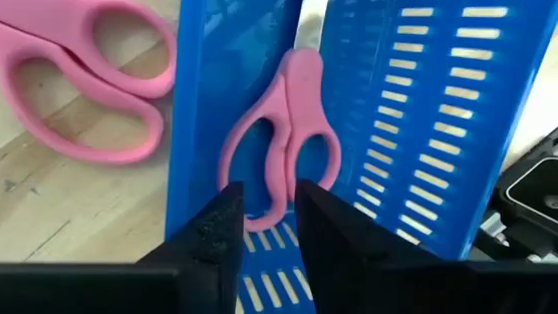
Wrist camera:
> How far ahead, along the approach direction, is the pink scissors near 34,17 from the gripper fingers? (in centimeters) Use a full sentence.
Measured along the approach axis, the fingertips are short of the pink scissors near 34,17 by 0.6 centimeters.
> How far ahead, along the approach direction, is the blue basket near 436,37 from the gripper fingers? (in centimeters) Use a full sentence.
Measured along the approach axis, the fingertips are short of the blue basket near 436,37 by 3.7 centimeters.
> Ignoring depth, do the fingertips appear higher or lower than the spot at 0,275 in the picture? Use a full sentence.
In the picture, the fingertips appear higher than the spot at 0,275.
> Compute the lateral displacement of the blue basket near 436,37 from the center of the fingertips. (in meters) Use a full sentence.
In the left-right direction, the blue basket near 436,37 is displaced from the claw by 0.068 meters to the right.
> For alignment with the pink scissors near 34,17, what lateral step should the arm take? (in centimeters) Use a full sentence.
The TCP must translate sideways to align with the pink scissors near 34,17, by 7.1 centimeters to the left.
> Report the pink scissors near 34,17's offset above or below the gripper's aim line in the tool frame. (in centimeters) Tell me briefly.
Move 5.6 centimeters up.
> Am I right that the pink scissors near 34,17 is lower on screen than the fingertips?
No.
